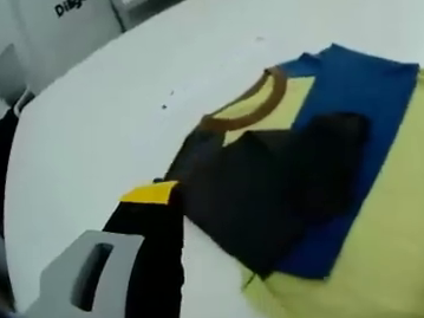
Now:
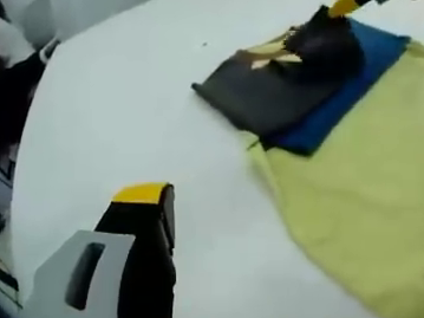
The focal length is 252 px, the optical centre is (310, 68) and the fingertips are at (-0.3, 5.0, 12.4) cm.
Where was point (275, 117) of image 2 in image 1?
[272, 231]
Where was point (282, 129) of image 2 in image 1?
[284, 248]
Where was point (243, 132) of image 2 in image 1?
[235, 260]
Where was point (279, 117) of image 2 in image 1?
[276, 231]
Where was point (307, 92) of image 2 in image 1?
[305, 183]
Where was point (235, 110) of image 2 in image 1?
[216, 224]
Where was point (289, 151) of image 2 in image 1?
[299, 277]
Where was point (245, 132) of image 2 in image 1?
[237, 262]
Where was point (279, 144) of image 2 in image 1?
[284, 270]
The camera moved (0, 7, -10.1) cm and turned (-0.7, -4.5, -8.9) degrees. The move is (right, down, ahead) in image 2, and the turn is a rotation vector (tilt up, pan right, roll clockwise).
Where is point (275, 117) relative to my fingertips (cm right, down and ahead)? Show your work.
Same point in image 1: (272, 231)
Lens distortion: too large to triangulate
Estimated depth ~ 27.8 cm
Right of the camera ~ -3.9 cm
Down from the camera ~ 5.6 cm
From the fingertips = (right, down, depth) - fingertips = (-3.9, 5.6, 27.8) - (-0.3, 5.0, 12.4) = (-3.6, 0.6, 15.4) cm
Would the fingertips close on that exact spot? no
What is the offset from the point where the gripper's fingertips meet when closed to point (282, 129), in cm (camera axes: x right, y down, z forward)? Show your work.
Same point in image 1: (284, 248)
Lens distortion: too large to triangulate
Estimated depth ~ 26.3 cm
Right of the camera ~ -2.9 cm
Down from the camera ~ 6.6 cm
From the fingertips = (right, down, depth) - fingertips = (-2.9, 6.6, 26.3) - (-0.3, 5.0, 12.4) = (-2.6, 1.6, 13.9) cm
Would the fingertips close on that exact spot? no
